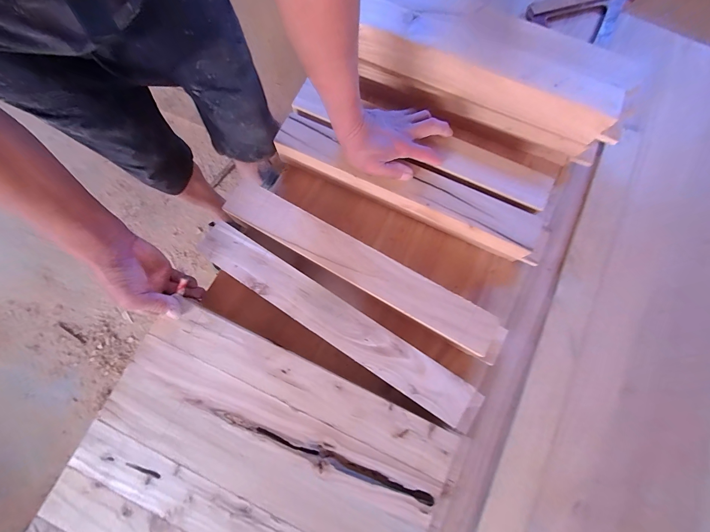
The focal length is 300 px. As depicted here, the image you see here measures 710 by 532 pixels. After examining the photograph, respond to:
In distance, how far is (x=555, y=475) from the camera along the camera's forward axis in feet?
1.419

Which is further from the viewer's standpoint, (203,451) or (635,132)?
(635,132)

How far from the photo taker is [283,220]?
453mm

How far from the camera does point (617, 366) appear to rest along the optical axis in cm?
47.2

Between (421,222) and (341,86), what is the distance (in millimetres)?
244

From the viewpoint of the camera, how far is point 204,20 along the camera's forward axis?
461mm

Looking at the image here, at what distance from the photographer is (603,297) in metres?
0.497

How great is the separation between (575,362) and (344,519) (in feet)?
1.319

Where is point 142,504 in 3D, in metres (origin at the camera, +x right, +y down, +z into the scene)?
(-0.259, 0.290, 0.366)

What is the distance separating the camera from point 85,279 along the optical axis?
1.072 meters

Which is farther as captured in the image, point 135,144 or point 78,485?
point 135,144

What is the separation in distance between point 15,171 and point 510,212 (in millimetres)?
606

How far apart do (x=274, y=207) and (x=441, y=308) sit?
0.288m

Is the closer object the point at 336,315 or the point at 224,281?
the point at 336,315

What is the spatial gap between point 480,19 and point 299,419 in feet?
2.131

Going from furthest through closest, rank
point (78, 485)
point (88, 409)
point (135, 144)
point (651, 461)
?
point (88, 409), point (135, 144), point (651, 461), point (78, 485)

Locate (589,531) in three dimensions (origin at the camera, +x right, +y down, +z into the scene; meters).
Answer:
(0.318, 0.361, 0.409)

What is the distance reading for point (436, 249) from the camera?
1.689ft

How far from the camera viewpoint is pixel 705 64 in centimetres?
63.6

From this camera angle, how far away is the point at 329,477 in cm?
37.5

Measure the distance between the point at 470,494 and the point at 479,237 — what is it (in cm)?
36.4

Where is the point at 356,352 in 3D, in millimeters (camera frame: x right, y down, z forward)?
(2, 119, 412)

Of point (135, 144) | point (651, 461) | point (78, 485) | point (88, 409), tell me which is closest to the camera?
point (78, 485)
